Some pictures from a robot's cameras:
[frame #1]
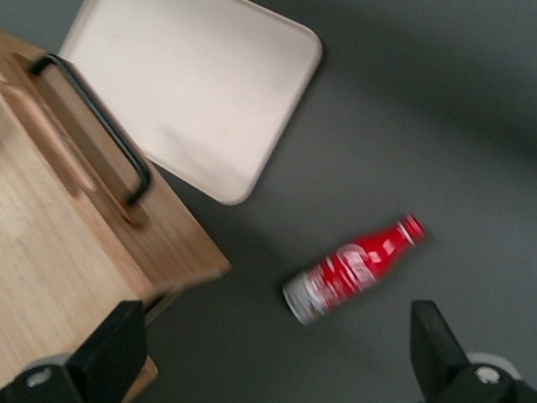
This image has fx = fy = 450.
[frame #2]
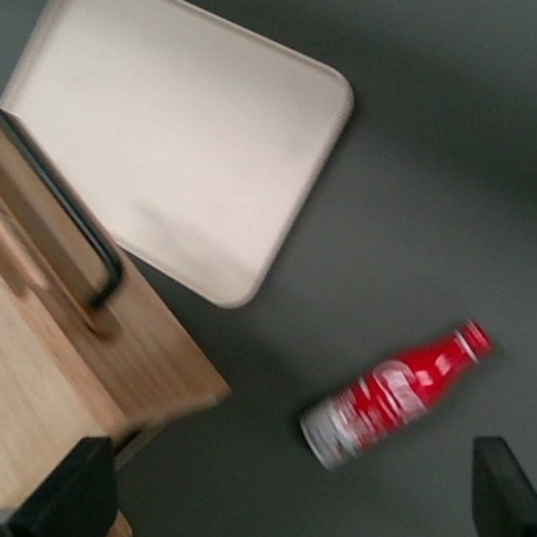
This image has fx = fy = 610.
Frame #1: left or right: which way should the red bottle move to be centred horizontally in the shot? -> left
